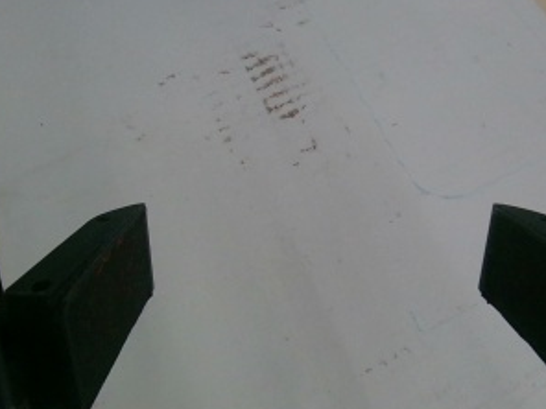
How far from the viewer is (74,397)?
0.067 metres

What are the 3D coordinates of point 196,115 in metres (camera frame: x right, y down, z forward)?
(-0.061, -0.072, 0.323)

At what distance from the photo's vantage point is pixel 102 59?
33.8 centimetres

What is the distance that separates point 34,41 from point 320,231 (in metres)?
0.292

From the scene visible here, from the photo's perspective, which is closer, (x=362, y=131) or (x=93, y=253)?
(x=93, y=253)

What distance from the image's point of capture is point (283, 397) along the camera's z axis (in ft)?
0.853

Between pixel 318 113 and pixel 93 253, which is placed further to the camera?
pixel 318 113

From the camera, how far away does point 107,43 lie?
343 mm

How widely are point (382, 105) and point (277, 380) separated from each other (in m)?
0.226

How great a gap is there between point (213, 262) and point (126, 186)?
88 millimetres

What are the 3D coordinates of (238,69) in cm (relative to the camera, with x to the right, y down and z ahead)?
(-2.9, -11.4, 33.7)

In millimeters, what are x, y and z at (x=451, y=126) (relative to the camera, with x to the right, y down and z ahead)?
(146, -64, 326)

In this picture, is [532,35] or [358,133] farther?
[532,35]

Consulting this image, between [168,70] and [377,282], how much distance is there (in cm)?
23.8

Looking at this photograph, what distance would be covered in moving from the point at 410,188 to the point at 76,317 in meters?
0.281

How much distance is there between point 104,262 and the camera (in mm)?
74

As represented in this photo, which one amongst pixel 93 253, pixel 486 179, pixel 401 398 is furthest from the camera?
pixel 486 179

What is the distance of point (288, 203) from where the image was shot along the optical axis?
0.988 ft

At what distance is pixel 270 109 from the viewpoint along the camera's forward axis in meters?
0.326

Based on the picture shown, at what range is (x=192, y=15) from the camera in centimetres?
35.4

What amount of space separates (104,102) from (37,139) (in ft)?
0.190

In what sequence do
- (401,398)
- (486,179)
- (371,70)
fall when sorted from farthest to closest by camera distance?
(371,70) → (486,179) → (401,398)

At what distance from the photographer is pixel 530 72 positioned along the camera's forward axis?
1.132 feet
